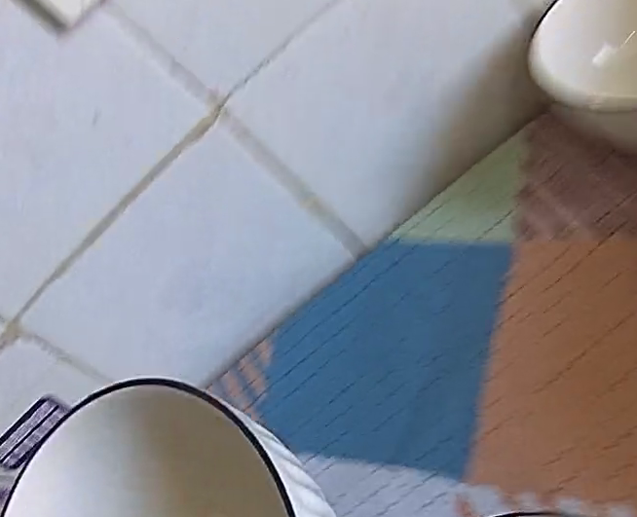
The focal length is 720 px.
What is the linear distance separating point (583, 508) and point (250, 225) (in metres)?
0.215

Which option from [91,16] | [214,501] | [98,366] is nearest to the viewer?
[214,501]

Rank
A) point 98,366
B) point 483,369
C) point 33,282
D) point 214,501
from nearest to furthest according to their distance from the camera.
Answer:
point 214,501 → point 483,369 → point 33,282 → point 98,366

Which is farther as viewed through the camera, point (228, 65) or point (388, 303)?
point (388, 303)

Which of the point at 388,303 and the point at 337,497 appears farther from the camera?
the point at 388,303

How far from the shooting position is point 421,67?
0.357m

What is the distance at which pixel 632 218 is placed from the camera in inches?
12.37

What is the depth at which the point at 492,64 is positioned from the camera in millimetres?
367

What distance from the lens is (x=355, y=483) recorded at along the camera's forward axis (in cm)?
32.3

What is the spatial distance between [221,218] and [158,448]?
20.0 cm

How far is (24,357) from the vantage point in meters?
0.371

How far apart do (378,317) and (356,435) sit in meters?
0.063

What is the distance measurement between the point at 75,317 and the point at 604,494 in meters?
0.272

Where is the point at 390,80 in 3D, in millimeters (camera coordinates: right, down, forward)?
(35, -90, 356)

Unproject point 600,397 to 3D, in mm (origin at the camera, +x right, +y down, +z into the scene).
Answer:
(114, 53, 273)

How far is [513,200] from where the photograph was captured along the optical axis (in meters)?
0.361

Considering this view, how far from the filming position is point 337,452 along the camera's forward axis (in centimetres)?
34.0

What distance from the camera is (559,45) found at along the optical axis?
1.097ft

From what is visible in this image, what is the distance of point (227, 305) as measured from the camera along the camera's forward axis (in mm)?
396

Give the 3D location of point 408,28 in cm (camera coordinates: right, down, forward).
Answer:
(4.3, -11.4, 34.4)

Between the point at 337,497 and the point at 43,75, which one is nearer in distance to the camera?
the point at 43,75

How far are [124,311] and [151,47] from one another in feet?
0.469

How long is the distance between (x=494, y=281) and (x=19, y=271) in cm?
23.3
